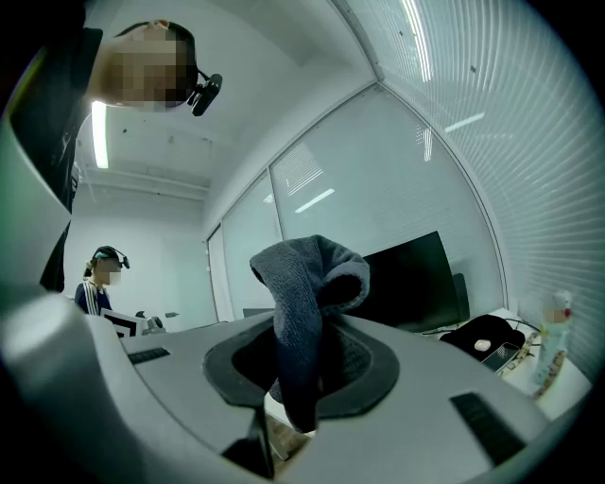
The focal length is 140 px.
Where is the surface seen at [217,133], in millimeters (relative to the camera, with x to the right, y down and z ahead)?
(-1485, -1816, 1916)

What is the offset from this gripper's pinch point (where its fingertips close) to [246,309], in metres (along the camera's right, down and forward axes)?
(-0.679, 0.792, 1.426)

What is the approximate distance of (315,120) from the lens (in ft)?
3.530

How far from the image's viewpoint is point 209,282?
2.498 meters

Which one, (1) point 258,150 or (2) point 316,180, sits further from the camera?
(1) point 258,150

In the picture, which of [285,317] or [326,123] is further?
[326,123]

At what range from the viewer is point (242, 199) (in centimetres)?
177.1

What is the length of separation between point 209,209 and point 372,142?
3.070m

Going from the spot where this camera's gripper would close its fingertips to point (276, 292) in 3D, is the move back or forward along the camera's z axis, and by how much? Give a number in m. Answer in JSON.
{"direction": "back", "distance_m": 0.022}

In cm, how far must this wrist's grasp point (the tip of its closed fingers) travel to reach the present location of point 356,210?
85.5

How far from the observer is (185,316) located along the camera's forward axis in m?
1.982

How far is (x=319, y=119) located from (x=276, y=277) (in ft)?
4.795

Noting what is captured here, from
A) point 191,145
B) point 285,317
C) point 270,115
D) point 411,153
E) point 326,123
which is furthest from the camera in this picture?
point 191,145

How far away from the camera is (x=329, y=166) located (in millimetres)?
993

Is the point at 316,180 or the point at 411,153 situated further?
the point at 316,180

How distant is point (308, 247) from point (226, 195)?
2468 millimetres

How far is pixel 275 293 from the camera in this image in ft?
0.277

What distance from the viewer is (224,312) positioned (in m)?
2.059

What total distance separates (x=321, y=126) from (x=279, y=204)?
0.808 metres

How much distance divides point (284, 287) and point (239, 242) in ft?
6.043

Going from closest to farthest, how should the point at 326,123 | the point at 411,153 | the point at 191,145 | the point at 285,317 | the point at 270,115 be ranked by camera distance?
the point at 285,317, the point at 411,153, the point at 326,123, the point at 270,115, the point at 191,145

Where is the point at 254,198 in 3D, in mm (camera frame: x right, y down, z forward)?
(-571, -474, 1580)

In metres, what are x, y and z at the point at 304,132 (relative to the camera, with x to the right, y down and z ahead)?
(0.009, -0.995, 1.162)

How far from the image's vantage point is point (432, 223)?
1.929ft

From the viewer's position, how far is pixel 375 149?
78.2cm

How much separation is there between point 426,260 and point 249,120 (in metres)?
2.904

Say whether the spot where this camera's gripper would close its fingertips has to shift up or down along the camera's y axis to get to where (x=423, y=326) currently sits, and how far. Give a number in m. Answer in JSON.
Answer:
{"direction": "down", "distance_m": 0.320}
